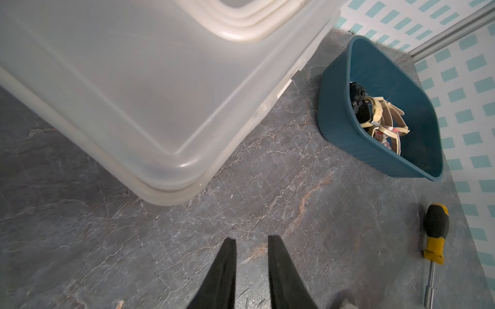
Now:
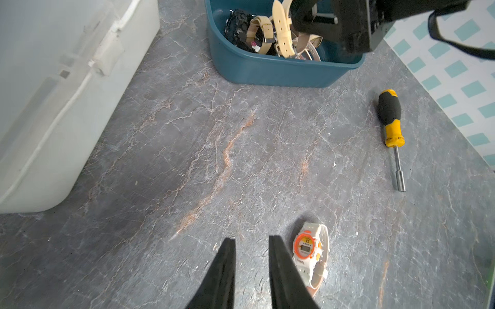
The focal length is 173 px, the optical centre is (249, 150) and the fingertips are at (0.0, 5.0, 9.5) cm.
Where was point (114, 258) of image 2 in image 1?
[197, 260]
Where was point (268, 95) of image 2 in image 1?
[346, 162]
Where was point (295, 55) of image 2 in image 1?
[385, 142]
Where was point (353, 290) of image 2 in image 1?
out of view
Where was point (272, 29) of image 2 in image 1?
[380, 115]
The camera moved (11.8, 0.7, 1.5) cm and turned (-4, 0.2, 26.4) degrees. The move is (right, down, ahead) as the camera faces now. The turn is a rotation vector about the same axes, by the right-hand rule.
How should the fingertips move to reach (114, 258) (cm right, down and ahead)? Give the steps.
Same point in image 1: (197, 260)
Lens distortion: small
Without the rotation = (197, 260) rotated by (4, -0.2, -26.4) degrees = (248, 255)
Disparity in x = 248 - 114 = 134 px
Pixels from centre = 248 - 249 = -1 px
Depth = (focal length * move right - pixels from centre * move ahead) / disparity = (173 * 11.8 - (-1) * 1.5) / 134 = (2041.4 - (-1.5)) / 134 = 2042.9 / 134 = 15.2 cm
Right of the camera: about -11.9 cm
Down from the camera: about 9.0 cm
Offset = (right, down, depth) - fingertips = (-11.9, 9.0, 15.2) - (0.0, 5.0, 9.5) = (-11.9, 4.0, 5.7) cm
If I closed now, would that point be between the fingertips? no
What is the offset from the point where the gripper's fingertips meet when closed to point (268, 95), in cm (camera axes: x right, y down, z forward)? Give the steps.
Same point in image 1: (346, 162)
Lens distortion: small
Without the rotation = (346, 162) rotated by (4, -0.2, -26.4) degrees = (338, 106)
Disparity in x = 338 - 268 = 70 px
Pixels from centre = 338 - 249 = 89 px
Depth = (focal length * move right - pixels from centre * move ahead) / disparity = (173 * 11.8 - 89 * 1.5) / 70 = (2041.4 - 133.5) / 70 = 1907.9 / 70 = 27.3 cm
Right of the camera: about 2.9 cm
Down from the camera: about -8.1 cm
Offset = (right, down, depth) - fingertips = (2.9, -8.1, 27.3) - (0.0, 5.0, 9.5) = (2.9, -13.1, 17.8) cm
If I closed now, would that point be between the fingertips? no
